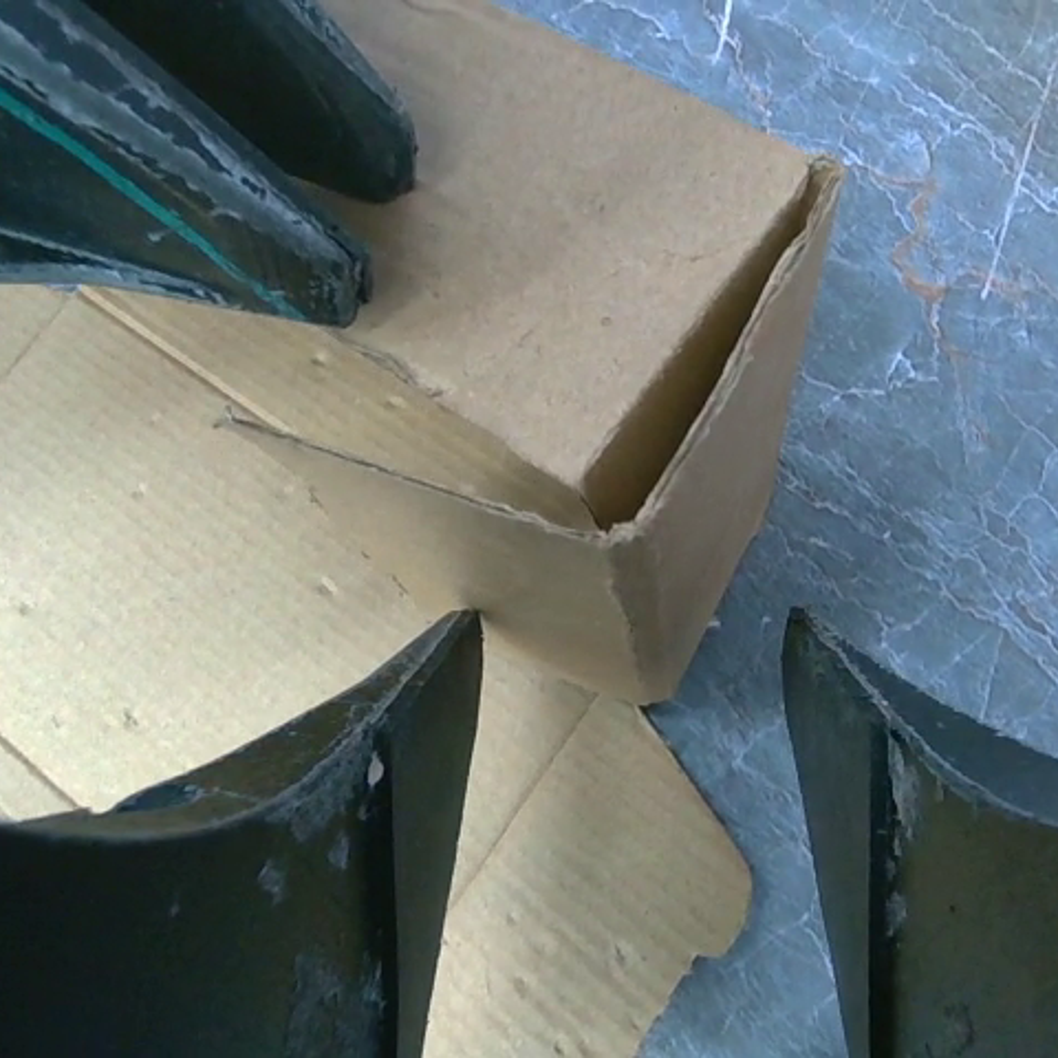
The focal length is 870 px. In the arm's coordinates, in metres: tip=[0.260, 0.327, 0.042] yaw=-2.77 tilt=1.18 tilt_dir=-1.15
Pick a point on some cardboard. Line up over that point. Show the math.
Cardboard: at (157, 600)
Spot straight below the gripper: (629, 635)
Offset right in the picture ≈ -0.111 m
Offset up in the picture ≈ 0.015 m
Picture right, in the arm's axes = (cos(yaw), sin(yaw)) = (cos(-2.77), sin(-2.77)) = (-0.932, -0.363)
Picture up, in the arm's axes = (-sin(yaw), cos(yaw)) = (0.363, -0.932)
Move = offset right × picture right + offset up × picture up = -0.111 × (-0.932, -0.363) + 0.015 × (0.363, -0.932) = (0.109, 0.026) m
Goal = tip + move = (0.260, 0.327) + (0.109, 0.026) = (0.369, 0.353) m
Distance to move = √(0.109² + 0.026²) = 0.112 m
Lined up before moving (within 0.02 m)? 0.112 ≥ 0.02, so no
